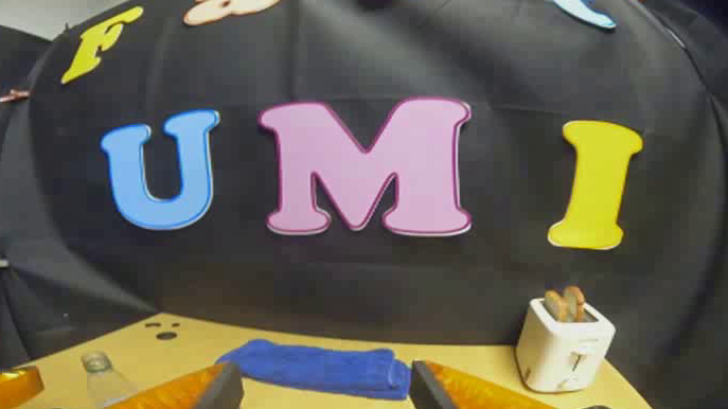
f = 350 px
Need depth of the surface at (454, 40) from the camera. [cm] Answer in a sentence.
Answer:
Along the camera's viewing axis, the surface at (454, 40) is 56.5 cm out.
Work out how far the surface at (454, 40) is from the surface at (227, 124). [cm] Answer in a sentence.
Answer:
Taking depth into account, the surface at (454, 40) and the surface at (227, 124) are 48.1 cm apart.
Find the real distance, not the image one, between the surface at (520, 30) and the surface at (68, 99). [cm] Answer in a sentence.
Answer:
In the real scene, the surface at (520, 30) and the surface at (68, 99) are separated by 116.2 cm, point to point.
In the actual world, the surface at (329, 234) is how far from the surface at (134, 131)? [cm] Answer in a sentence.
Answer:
A straight line from the surface at (329, 234) to the surface at (134, 131) would be 52.4 cm long.
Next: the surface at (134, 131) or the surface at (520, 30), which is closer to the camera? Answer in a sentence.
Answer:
Of the surface at (134, 131) and the surface at (520, 30), the one in front from the camera's view is the surface at (520, 30).
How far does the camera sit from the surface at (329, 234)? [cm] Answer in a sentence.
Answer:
The camera is separated from the surface at (329, 234) by 62.5 cm.
